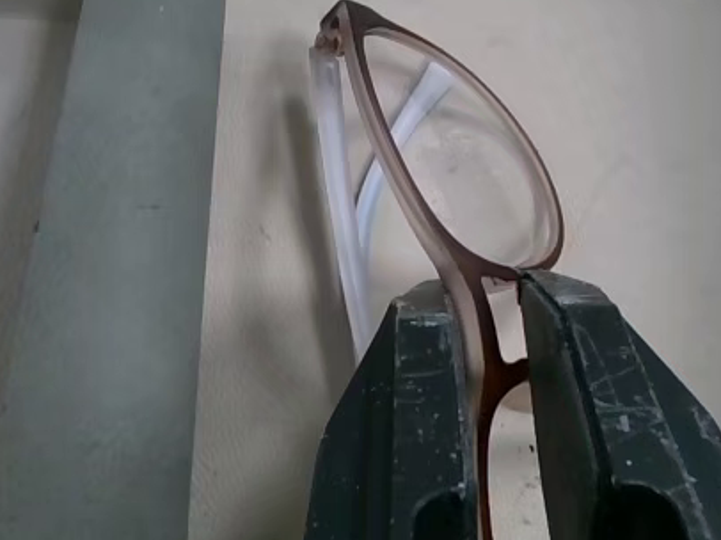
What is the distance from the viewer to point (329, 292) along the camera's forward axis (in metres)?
0.118

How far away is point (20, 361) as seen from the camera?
0.292 ft

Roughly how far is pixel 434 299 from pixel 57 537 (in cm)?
5.1

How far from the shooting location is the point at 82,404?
0.287ft

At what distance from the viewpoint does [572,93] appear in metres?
0.132

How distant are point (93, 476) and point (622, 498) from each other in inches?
2.32

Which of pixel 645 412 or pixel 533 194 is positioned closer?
pixel 645 412

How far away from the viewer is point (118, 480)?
8.6 centimetres

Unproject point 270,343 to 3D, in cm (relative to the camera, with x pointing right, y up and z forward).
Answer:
(-1.4, -1.2, 11.4)

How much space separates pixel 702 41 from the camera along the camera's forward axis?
0.139 meters

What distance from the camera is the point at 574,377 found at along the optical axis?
70mm

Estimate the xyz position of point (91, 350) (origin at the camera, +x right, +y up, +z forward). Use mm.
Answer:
(-33, -10, 90)

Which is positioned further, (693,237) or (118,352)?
(693,237)

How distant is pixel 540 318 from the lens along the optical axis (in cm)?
8.5

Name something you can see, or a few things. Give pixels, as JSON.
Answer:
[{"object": "glasses", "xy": [444, 157]}]

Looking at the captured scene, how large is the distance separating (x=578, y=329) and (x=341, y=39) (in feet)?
0.227

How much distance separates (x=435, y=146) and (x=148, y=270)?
5.7 cm

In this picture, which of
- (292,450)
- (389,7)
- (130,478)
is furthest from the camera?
(389,7)
